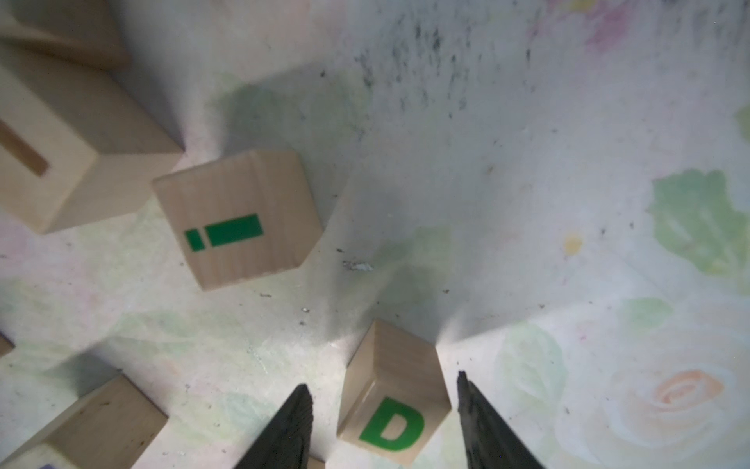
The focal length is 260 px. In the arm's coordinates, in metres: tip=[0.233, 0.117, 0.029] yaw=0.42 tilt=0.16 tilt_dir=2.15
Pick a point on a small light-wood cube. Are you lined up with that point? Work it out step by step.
Small light-wood cube: at (394, 411)
Where the gripper would land: (379, 391)
Offset right in the picture: about 0.005 m
Offset up in the picture: about 0.002 m
Picture right, in the arm's axes = (cos(yaw), sin(yaw)) = (cos(0.42), sin(0.42)) = (0.913, 0.408)
Picture up, in the arm's axes = (-sin(yaw), cos(yaw)) = (-0.408, 0.913)
Move = offset right * picture right + offset up * picture up = 0.005 * (0.913, 0.408) + 0.002 * (-0.408, 0.913) = (0.004, 0.004) m
Target = tip + move = (0.233, 0.117) + (0.004, 0.004) = (0.237, 0.121) m
Length of the move = sqrt(0.004^2 + 0.004^2) = 0.006 m
Lined up (within 0.02 m)? 0.006 < 0.02, so yes
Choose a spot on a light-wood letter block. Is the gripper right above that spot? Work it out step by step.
Light-wood letter block: at (84, 149)
Where the gripper would land: (379, 391)
Offset right in the picture: about -0.071 m
Offset up in the picture: about 0.077 m
Picture right, in the arm's axes = (cos(yaw), sin(yaw)) = (cos(0.42), sin(0.42)) = (0.913, 0.408)
Picture up, in the arm's axes = (-sin(yaw), cos(yaw)) = (-0.408, 0.913)
Move = offset right * picture right + offset up * picture up = -0.071 * (0.913, 0.408) + 0.077 * (-0.408, 0.913) = (-0.096, 0.041) m
Target = tip + move = (0.233, 0.117) + (-0.096, 0.041) = (0.137, 0.158) m
Length of the move = sqrt((-0.096)^2 + 0.041^2) = 0.104 m
Lined up (within 0.02 m)? 0.104 >= 0.02, so no
